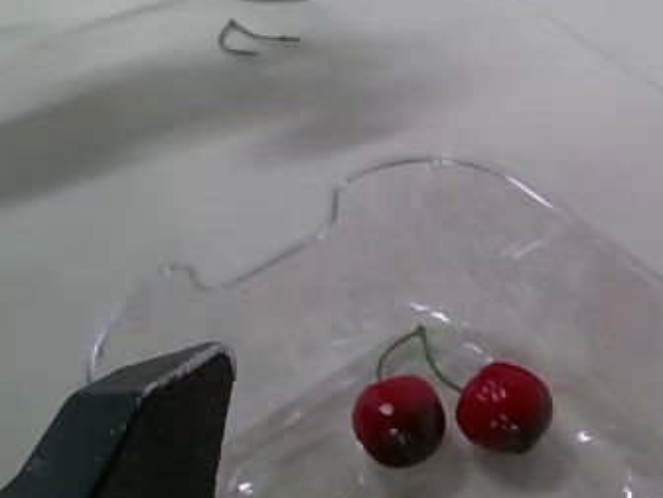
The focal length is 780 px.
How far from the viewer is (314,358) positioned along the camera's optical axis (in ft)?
0.973

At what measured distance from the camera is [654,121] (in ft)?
1.265

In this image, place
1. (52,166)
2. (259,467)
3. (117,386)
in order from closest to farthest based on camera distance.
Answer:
(117,386) < (259,467) < (52,166)

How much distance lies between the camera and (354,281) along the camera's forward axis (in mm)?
323

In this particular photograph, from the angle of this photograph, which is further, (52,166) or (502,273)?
(52,166)

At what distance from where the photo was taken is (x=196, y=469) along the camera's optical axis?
0.087 m

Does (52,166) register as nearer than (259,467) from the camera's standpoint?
No

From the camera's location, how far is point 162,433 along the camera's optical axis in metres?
0.078

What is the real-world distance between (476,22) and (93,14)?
9.08 inches

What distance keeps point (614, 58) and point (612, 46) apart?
0.014 m

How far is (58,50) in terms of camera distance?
47.2 cm

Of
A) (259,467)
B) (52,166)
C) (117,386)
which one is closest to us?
(117,386)

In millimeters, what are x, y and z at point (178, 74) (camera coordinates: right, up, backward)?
(-82, 95, -447)

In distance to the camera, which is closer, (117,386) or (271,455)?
(117,386)

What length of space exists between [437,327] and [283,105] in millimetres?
169

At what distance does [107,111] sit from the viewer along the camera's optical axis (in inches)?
16.71

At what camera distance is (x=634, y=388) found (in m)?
0.265

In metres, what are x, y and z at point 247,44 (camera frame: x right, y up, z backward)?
(-0.047, 0.116, -0.464)

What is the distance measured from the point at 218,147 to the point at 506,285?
6.44 inches

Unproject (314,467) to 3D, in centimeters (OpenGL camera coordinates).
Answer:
(-0.6, -7.4, -26.3)

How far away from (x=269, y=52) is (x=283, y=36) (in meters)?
0.018

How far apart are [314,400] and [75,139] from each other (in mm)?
205

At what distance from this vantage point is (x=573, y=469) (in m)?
0.252
